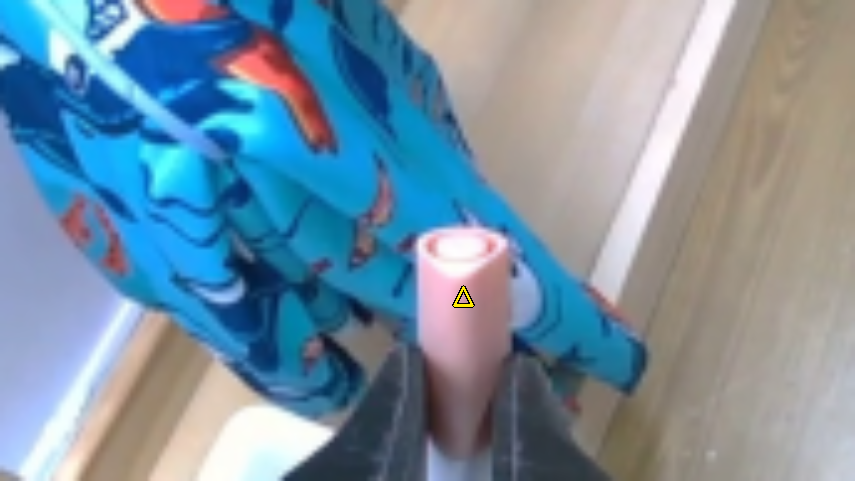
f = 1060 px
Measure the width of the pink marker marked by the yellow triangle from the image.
12 millimeters
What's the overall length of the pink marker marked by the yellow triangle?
31 millimeters
